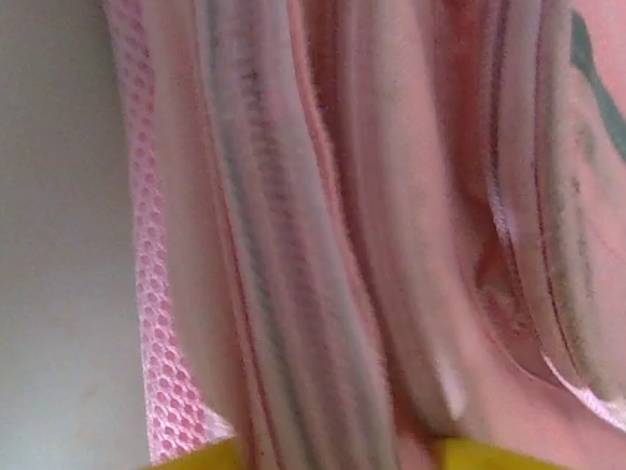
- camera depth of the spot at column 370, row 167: 3.8 in
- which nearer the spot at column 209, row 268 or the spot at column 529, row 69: the spot at column 209, row 268
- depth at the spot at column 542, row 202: 4.6 in
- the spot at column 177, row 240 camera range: 3.8 in
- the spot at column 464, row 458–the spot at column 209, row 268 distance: 1.8 in
